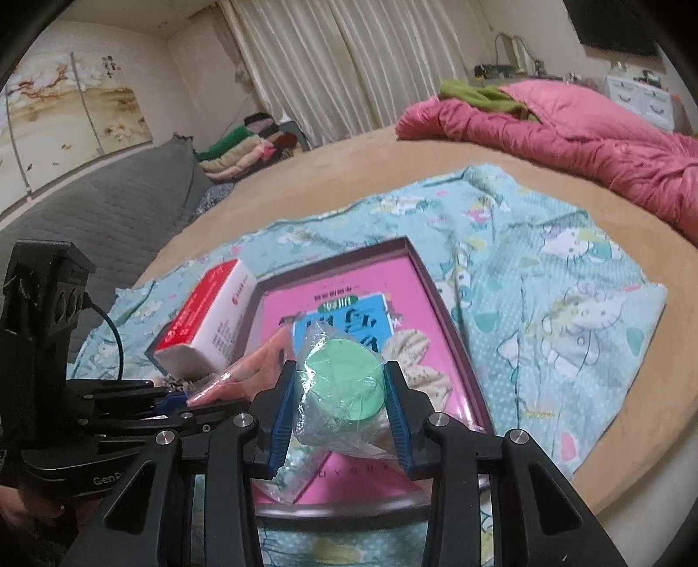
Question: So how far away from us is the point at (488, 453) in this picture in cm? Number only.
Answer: 6.2

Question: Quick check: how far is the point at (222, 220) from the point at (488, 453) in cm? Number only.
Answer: 104.1

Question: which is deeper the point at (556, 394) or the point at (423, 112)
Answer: point at (423, 112)

